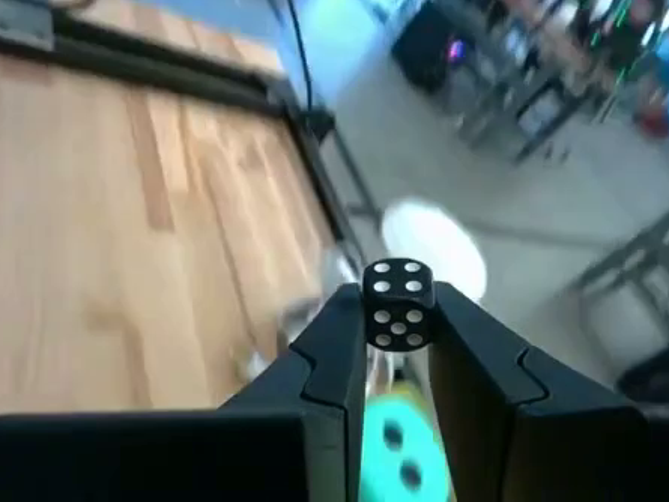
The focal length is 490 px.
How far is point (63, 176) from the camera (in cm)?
42.2
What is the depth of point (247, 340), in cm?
42.4
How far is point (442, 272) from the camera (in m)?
0.344
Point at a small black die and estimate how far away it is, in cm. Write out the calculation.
Location: (397, 299)
Opposite edges: (398, 259), (398, 350)
Span in the image = 350 - 259 = 91 px
Actual span ≈ 1.9 cm
Distance = focal length × actual span / span in the image = 490 × 1.9 / 91 = 10.2 cm
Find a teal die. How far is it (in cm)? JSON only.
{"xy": [397, 442], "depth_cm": 34.3}
